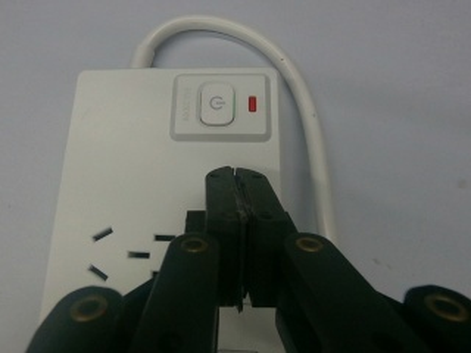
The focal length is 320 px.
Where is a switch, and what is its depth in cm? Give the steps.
Location: (218, 91)
Endpoints: (200, 104), (233, 104)
Span in pixels = 233 − 200 = 33 px
Actual span ≈ 1.3 cm
Distance from the camera = focal length × actual span / span in pixels = 320 × 1.3 / 33 = 12.6 cm
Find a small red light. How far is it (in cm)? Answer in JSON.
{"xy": [252, 105], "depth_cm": 12.5}
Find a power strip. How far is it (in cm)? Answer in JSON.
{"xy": [168, 124], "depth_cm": 12.7}
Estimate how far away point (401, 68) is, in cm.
15.2
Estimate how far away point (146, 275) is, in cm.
11.3
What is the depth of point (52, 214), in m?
0.15
